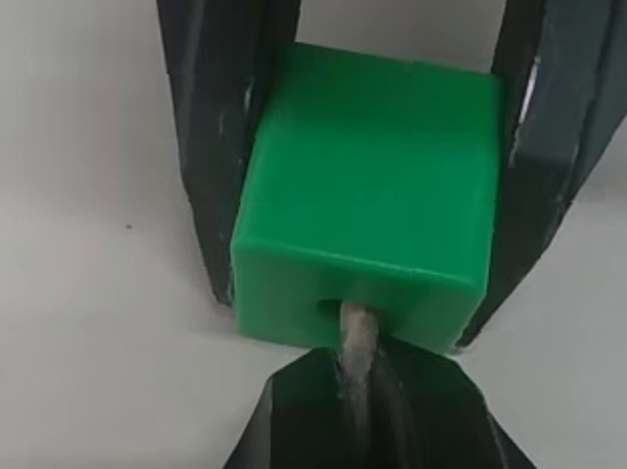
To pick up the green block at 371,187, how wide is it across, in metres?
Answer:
approximately 0.028 m
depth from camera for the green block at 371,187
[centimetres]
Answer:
approximately 8.8 cm
